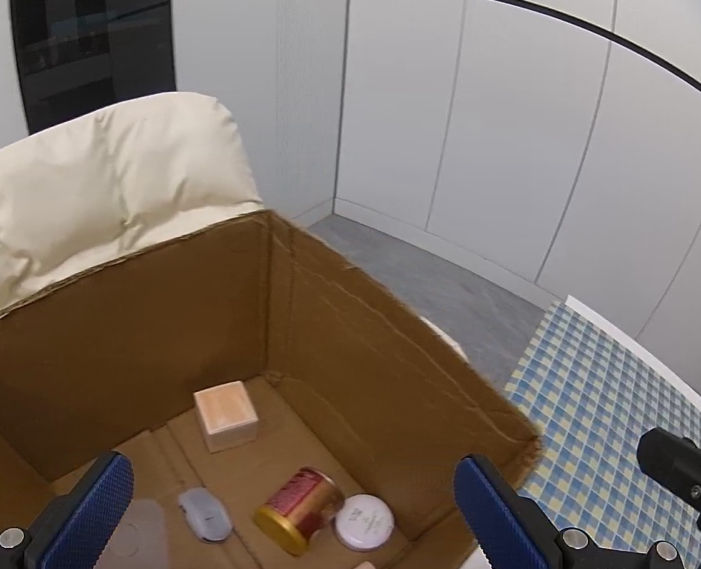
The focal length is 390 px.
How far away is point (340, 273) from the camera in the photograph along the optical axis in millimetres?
280

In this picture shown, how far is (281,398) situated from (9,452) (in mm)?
297

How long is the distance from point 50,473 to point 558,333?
2.237ft

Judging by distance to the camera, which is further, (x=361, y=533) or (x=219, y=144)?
(x=219, y=144)

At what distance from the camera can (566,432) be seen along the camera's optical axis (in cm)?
38.3

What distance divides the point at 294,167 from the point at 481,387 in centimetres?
124.0

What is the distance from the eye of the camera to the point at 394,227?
1561 millimetres

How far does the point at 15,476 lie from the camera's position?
0.189 metres

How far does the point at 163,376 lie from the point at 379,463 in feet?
0.723

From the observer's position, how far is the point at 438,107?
121.7 centimetres

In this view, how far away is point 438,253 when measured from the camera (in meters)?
1.508

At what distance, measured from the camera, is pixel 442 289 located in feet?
4.399

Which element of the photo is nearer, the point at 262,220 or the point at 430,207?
the point at 262,220

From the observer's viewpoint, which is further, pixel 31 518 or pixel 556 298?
pixel 556 298

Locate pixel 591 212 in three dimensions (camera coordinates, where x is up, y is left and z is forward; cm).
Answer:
(26.7, -80.5, 108.5)

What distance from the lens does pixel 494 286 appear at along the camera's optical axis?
4.616 ft

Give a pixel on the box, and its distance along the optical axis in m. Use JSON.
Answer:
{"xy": [1, 474], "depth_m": 0.166}

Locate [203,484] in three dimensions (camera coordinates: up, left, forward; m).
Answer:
(-0.193, 0.140, 0.315)
